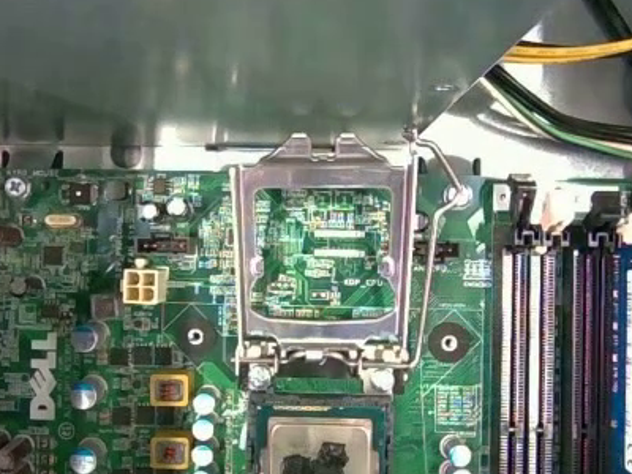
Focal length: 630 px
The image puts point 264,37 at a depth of 9.4 centimeters.
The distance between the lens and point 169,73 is 11.4 centimeters.
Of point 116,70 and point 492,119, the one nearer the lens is point 116,70.
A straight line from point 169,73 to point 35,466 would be 13.5 centimeters long.
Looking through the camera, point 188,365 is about 18.6 centimeters away.
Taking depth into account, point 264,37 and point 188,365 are 11.9 centimeters apart.
